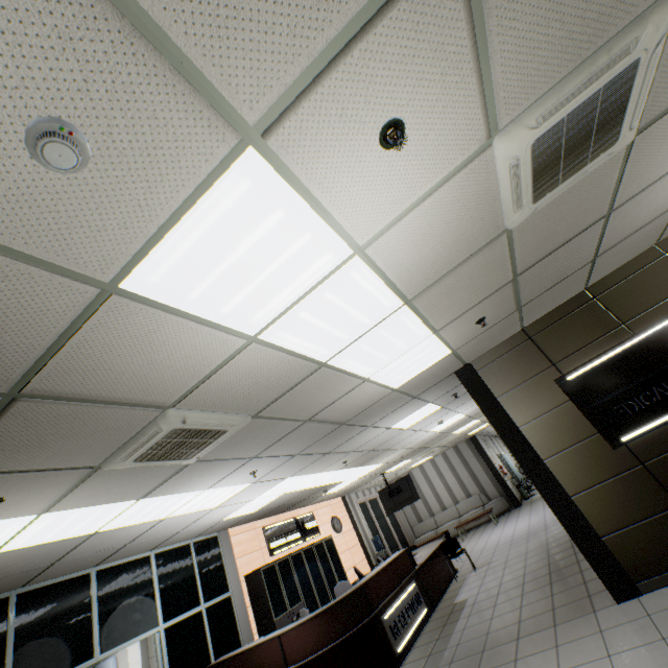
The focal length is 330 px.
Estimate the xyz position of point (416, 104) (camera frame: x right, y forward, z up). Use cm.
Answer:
(39, 156, 107)

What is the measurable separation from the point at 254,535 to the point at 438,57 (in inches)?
401

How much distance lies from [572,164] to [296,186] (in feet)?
6.59

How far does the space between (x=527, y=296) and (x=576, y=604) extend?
4.07m

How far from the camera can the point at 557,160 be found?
2217 millimetres

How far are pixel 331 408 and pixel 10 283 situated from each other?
3.50 metres

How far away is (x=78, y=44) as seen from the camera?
0.98 metres

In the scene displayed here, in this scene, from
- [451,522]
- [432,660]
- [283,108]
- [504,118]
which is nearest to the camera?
[283,108]

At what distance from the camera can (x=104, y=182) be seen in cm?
128

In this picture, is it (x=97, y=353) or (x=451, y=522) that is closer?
(x=97, y=353)

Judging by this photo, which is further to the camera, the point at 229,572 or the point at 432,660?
the point at 229,572

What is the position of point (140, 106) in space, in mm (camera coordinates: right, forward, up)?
(-664, 1146, 779)

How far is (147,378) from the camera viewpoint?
2322 millimetres

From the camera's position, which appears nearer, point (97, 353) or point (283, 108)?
point (283, 108)

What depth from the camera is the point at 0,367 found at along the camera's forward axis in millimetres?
1748

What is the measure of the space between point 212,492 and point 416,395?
3633 millimetres

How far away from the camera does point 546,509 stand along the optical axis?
428 inches

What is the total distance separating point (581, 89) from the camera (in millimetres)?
1830

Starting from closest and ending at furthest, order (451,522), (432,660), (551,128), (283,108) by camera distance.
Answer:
(283,108) < (551,128) < (432,660) < (451,522)

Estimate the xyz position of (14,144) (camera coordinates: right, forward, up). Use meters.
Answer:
(-1.04, 1.09, 0.62)

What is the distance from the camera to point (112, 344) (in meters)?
1.94

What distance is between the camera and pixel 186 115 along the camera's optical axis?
1.22 meters

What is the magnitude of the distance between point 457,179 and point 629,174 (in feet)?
6.58
